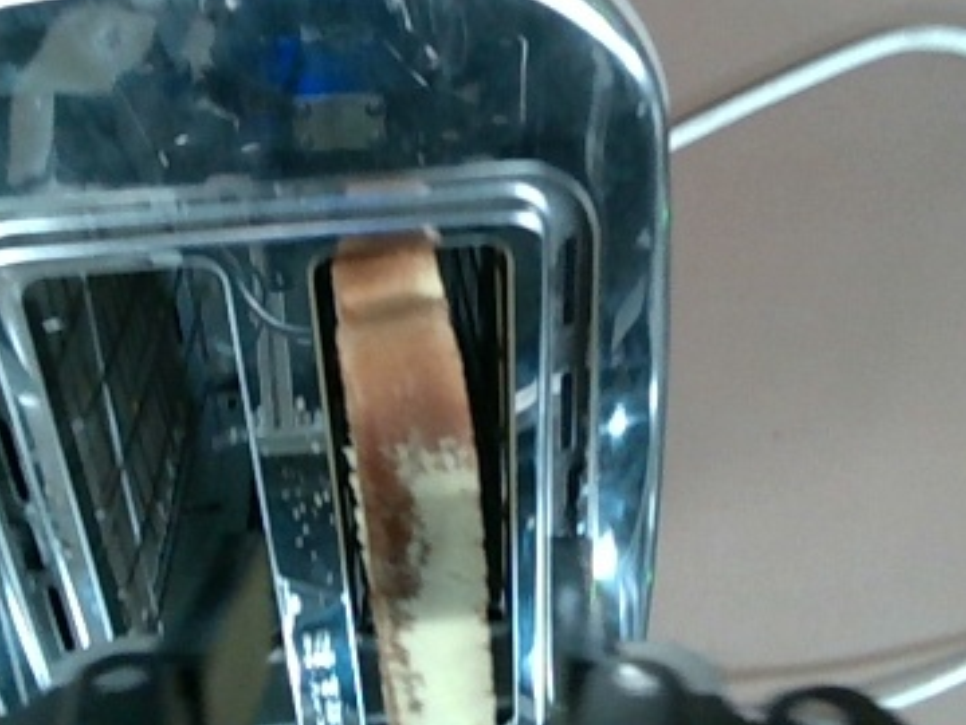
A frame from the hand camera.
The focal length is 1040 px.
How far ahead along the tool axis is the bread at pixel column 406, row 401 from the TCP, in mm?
14 mm.
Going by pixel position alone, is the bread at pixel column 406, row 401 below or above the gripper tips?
Above.
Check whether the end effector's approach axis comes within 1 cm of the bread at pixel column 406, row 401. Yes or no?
No.
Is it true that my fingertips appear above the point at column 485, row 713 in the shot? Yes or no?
Yes.
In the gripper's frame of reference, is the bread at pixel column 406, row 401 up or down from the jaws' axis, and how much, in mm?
27 mm up.
